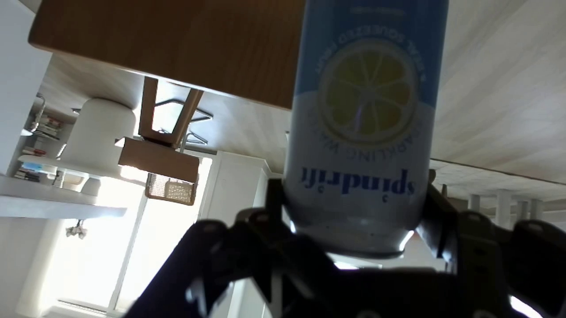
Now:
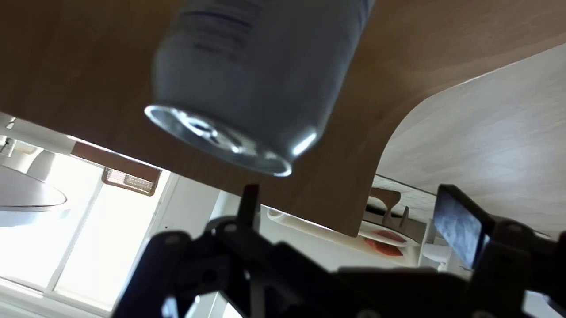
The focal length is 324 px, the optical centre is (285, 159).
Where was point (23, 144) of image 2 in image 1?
[71, 175]
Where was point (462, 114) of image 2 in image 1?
[484, 70]
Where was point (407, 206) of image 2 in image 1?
[444, 184]
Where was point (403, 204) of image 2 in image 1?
[440, 182]
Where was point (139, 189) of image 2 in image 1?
[180, 198]
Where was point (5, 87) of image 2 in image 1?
[89, 37]
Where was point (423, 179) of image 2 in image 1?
[456, 151]
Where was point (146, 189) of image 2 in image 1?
[186, 196]
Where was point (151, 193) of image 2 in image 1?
[191, 202]
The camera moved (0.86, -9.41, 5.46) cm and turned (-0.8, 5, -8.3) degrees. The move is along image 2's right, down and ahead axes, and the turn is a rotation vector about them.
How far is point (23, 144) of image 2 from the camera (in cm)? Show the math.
In image 1: (71, 175)
Lens distortion: small
Without the rotation = (71, 175) rotated by (0.8, -5, 8.3) degrees = (28, 136)
Parallax in y = 136 - 144 = -8 px, too small to triangulate
Depth by eye ≈ 362.3 cm
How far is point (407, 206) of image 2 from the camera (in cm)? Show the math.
In image 1: (444, 184)
Lens distortion: small
Without the rotation = (444, 184) rotated by (0.8, -5, 8.3) degrees = (406, 198)
Parallax in y = 198 - 206 = -8 px, too small to triangulate
Depth by eye ≈ 413.2 cm
